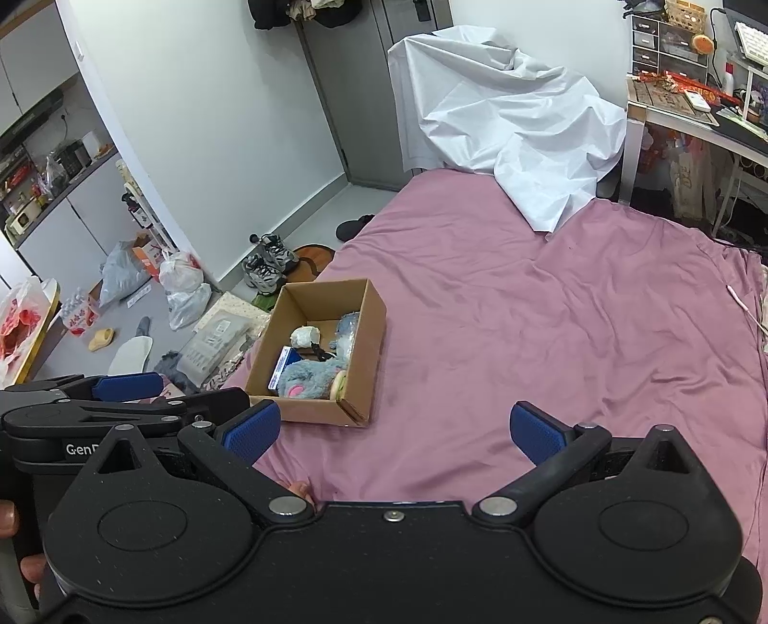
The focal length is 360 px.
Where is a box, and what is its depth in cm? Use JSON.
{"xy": [318, 304], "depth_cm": 58.9}
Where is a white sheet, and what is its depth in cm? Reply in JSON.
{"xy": [481, 107], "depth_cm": 82.4}
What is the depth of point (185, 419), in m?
0.13
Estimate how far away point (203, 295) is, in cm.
142.8
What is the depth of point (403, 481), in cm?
40.9
